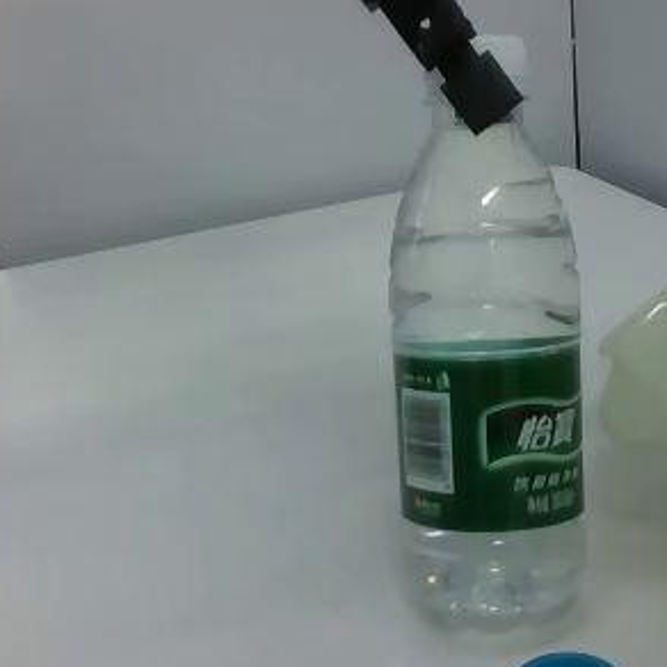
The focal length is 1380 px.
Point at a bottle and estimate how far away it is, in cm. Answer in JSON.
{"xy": [485, 282], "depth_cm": 42.0}
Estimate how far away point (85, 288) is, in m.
0.789
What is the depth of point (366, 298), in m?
0.742
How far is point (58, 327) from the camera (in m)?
0.738
